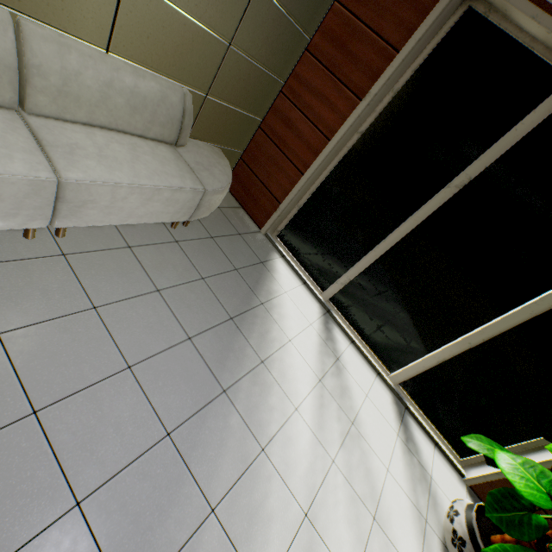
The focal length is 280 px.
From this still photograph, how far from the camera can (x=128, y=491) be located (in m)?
1.45

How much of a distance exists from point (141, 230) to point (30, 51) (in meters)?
1.37

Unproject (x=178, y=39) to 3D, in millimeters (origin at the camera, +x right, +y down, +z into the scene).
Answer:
(-817, -1994, 2324)

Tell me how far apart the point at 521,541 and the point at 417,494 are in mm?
742

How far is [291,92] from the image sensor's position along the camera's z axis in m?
3.43

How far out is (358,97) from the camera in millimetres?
3025

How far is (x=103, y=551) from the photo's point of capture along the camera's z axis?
1.28 meters

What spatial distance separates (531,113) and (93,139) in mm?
3644

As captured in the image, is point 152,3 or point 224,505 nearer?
point 224,505

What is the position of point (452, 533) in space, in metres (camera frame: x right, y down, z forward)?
(1.50, 2.19, 2.34)

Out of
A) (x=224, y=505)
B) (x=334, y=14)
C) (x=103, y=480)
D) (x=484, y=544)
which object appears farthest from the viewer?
(x=334, y=14)

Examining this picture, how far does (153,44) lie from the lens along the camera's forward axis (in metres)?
2.24

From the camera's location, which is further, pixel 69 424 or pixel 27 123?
pixel 27 123

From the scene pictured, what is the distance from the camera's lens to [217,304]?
2.66 m

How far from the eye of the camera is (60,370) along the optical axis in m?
1.61

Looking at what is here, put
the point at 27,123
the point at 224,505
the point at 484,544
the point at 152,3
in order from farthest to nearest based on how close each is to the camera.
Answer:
1. the point at 484,544
2. the point at 152,3
3. the point at 27,123
4. the point at 224,505

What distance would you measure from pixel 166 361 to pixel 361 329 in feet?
8.54

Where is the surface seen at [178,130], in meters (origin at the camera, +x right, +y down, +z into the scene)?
(-0.96, -1.44, 2.73)

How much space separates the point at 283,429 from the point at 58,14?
3.31 metres

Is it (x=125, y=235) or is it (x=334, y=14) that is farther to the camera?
(x=334, y=14)

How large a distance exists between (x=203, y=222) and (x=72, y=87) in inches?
65.6

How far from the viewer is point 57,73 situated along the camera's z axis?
1.84m

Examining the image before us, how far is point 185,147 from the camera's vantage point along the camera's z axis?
2.95 meters
